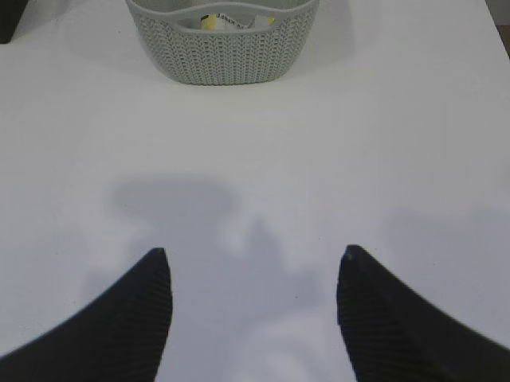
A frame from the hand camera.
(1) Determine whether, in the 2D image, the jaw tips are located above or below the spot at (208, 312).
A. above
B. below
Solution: A
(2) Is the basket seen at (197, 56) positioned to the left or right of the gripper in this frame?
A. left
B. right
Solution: A
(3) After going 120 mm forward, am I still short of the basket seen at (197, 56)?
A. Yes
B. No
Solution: A
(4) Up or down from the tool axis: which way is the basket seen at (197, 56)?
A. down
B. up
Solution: B
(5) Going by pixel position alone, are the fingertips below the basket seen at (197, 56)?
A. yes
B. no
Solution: A
